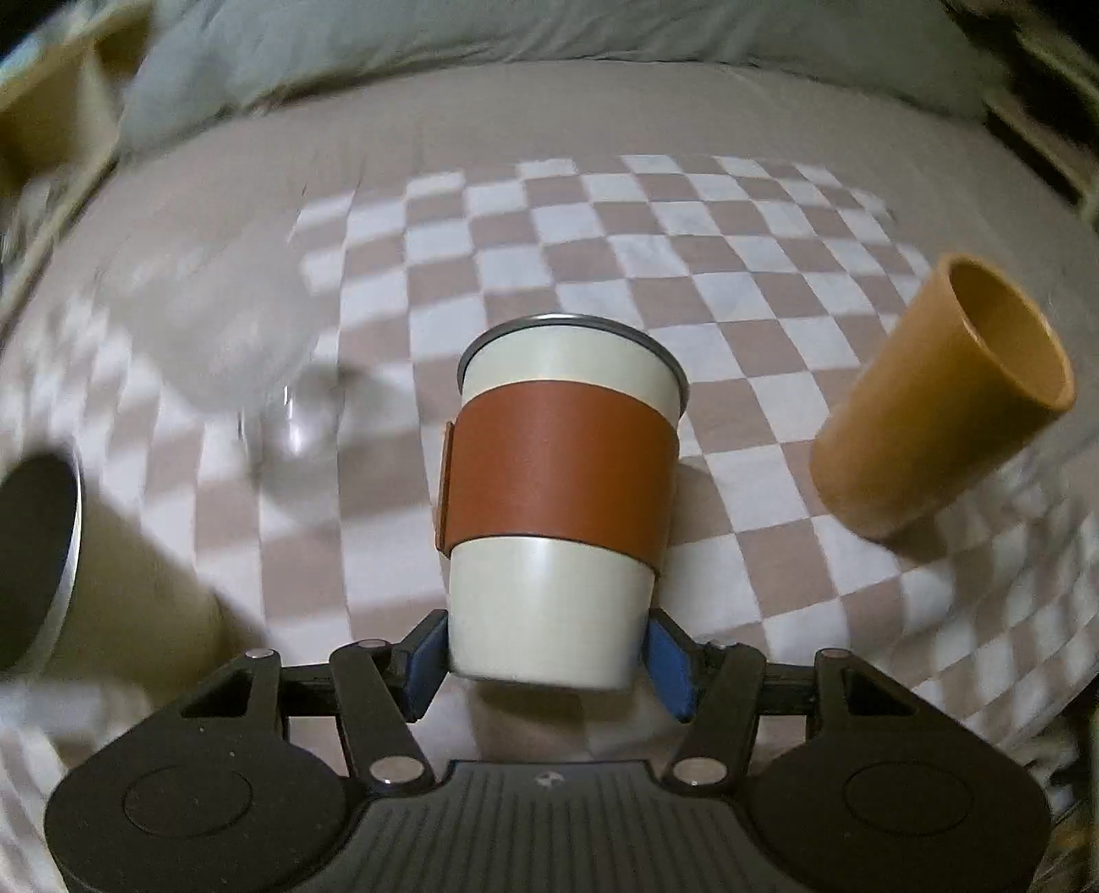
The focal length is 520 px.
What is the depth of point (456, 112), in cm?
51.3
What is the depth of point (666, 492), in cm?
14.0
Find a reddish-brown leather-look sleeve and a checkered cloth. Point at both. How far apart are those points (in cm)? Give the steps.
Reddish-brown leather-look sleeve: pixel (558, 460), depth: about 12.6 cm
Checkered cloth: pixel (768, 274), depth: about 27.4 cm
Gap across the image: about 18.6 cm
Depth gap = 27.4 - 12.6 = 14.8 cm
Total distance = sqrt(gap across the image^2 + depth gap^2) = sqrt(18.6^2 + 14.8^2) = 23.8 cm
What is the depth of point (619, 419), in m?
0.13
